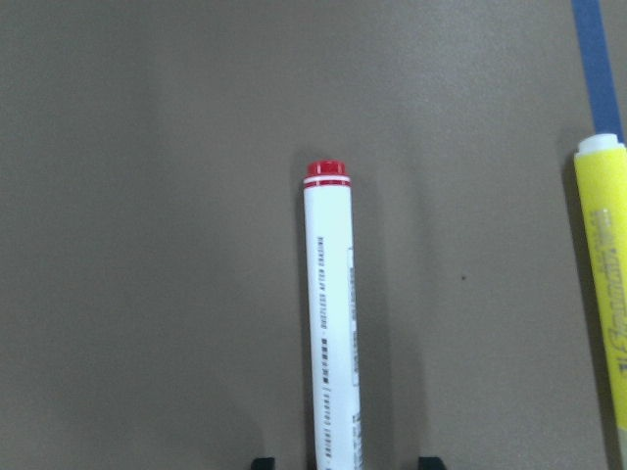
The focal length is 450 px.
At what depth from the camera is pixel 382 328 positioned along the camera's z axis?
0.524 feet

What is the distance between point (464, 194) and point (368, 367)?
70mm

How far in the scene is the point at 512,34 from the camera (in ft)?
0.542

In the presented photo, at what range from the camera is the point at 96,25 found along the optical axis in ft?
0.546

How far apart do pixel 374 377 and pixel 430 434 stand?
0.089 ft

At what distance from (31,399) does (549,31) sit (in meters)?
0.227

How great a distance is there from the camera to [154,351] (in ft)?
0.522

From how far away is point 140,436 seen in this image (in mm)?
157

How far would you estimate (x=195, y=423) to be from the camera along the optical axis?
0.517 feet

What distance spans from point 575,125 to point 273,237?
4.55 inches

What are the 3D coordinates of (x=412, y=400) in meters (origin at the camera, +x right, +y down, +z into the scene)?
(0.035, 0.057, 0.158)

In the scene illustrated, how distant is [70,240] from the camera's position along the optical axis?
0.162m

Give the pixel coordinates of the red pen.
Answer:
(331, 323)

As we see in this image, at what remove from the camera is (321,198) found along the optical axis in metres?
0.148

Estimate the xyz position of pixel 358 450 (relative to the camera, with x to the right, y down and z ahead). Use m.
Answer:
(0.014, 0.069, 0.146)
